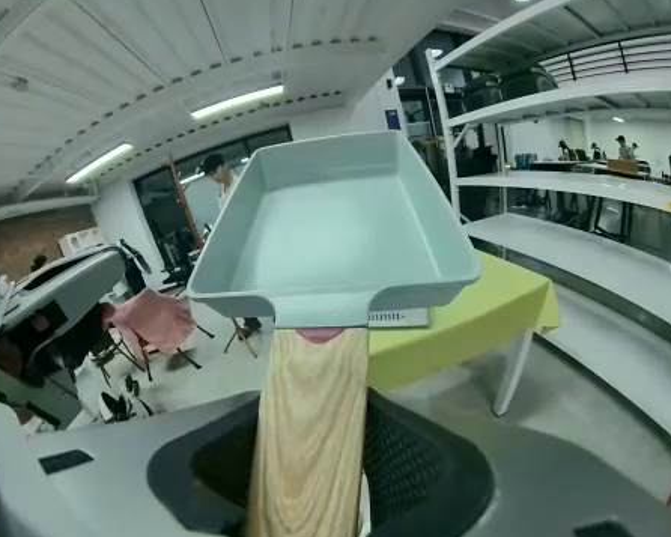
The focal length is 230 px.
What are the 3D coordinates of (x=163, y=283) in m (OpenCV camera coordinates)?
(-2.945, 0.236, 3.300)

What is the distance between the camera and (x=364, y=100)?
4.148m

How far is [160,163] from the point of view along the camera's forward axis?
3.698m

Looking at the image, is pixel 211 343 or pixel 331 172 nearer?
pixel 331 172

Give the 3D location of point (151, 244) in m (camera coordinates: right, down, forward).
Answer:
(-3.948, -0.559, 4.043)

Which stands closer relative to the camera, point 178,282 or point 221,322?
point 221,322

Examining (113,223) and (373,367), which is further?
(113,223)

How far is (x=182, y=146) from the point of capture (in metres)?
3.664

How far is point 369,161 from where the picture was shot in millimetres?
200

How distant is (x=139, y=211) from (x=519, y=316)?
5864mm

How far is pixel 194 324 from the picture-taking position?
2025 millimetres

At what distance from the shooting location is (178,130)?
10.500 feet

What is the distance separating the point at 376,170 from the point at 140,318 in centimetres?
198.9

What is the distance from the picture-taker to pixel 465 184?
57.87 inches

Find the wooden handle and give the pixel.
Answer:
[306,483]

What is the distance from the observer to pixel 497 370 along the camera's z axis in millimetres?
1149

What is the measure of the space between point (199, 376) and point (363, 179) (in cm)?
212.3

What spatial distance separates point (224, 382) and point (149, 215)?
15.286 feet
